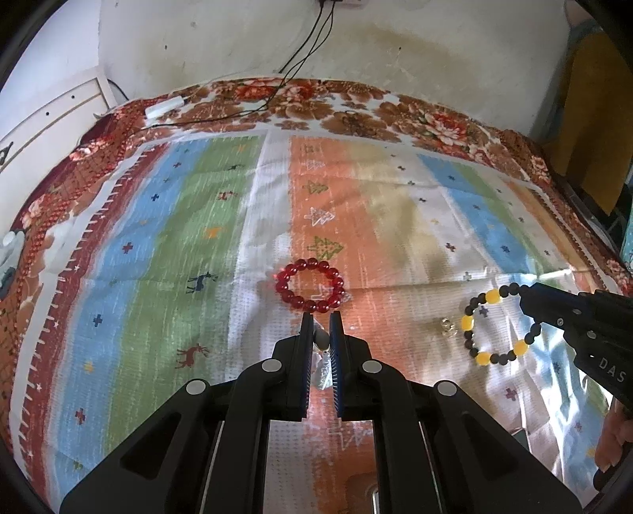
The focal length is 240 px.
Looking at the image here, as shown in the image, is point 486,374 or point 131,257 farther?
point 131,257

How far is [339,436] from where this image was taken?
0.165 m

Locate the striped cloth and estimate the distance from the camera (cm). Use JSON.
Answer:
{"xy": [158, 253], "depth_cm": 25.9}

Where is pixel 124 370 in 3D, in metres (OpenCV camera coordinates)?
(-0.192, 0.107, 0.161)

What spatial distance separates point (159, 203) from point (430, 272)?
1.361 feet

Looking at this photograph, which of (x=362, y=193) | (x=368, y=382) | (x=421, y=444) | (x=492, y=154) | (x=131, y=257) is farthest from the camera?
(x=492, y=154)

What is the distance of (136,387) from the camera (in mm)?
155

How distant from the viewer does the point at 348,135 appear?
557 mm

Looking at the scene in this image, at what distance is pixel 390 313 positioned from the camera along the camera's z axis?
0.251 meters

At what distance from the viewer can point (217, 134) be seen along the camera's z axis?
49.3 cm

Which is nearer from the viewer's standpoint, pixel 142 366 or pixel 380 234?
pixel 142 366

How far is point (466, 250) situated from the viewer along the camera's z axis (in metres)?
0.332

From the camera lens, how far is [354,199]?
37.7 cm

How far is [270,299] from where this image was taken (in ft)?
0.799

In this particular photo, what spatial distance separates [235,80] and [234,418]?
0.974 metres

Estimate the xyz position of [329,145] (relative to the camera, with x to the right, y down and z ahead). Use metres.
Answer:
(0.020, -0.254, 0.494)

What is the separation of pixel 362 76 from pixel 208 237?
2.727 ft

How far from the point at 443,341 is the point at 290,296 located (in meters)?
0.174

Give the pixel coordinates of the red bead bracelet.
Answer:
(309,286)
